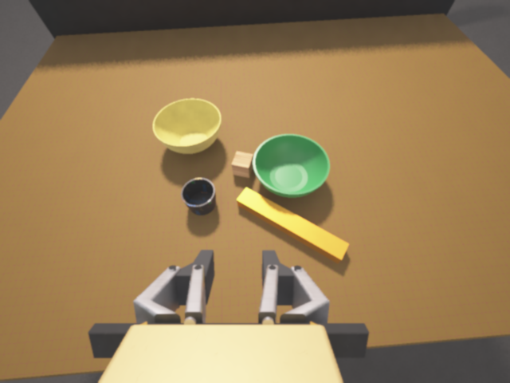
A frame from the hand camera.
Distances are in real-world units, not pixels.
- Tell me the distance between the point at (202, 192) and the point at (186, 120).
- 161 mm
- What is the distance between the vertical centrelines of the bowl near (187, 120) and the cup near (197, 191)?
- 138 mm
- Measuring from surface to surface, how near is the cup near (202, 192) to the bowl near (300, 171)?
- 66 mm
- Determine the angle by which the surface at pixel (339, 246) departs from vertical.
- 90 degrees
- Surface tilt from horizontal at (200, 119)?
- 49 degrees
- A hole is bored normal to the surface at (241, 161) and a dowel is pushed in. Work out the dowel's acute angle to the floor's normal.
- 1 degree
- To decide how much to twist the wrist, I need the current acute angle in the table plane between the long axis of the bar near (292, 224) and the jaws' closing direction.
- 33 degrees
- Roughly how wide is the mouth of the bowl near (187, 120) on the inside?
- 113 mm
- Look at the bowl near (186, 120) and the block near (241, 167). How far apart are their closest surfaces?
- 43 mm
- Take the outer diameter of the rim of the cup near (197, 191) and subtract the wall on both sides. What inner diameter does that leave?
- 47 mm
